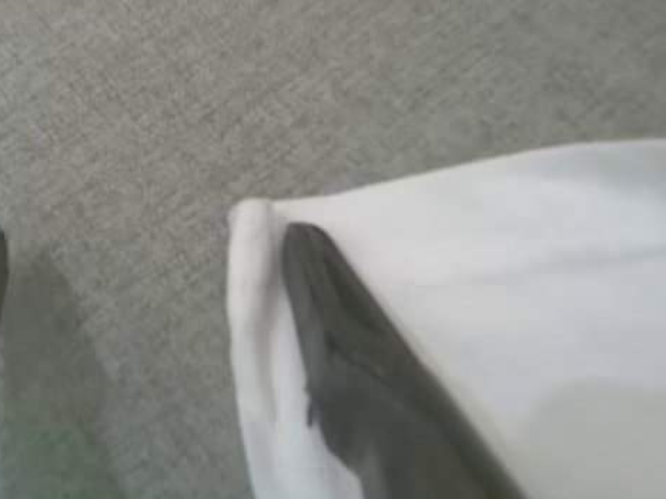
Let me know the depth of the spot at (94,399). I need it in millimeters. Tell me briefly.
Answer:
Somewhere near 102 mm.
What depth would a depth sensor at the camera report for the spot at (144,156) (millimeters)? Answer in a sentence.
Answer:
That's 112 mm.
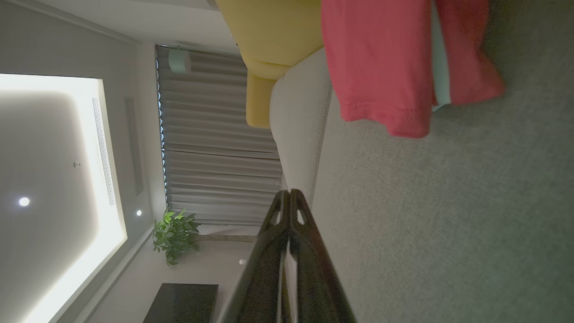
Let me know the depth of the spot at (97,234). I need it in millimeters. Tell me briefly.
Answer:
Somewhere near 2738 mm.
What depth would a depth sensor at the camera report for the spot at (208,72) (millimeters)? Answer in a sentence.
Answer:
That's 3298 mm.
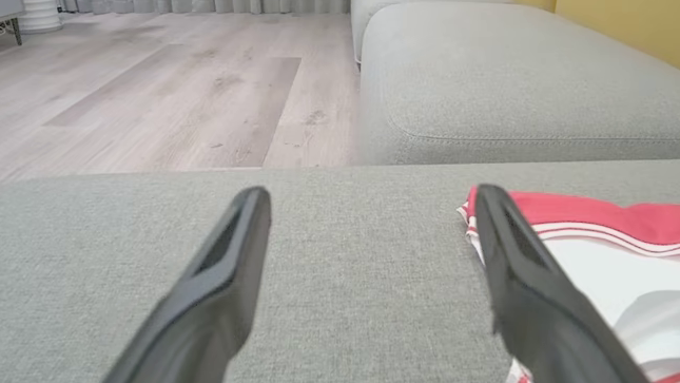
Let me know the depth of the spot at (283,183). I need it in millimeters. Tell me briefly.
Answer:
Somewhere near 424 mm.
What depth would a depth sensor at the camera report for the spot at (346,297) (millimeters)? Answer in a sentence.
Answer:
That's 279 mm.
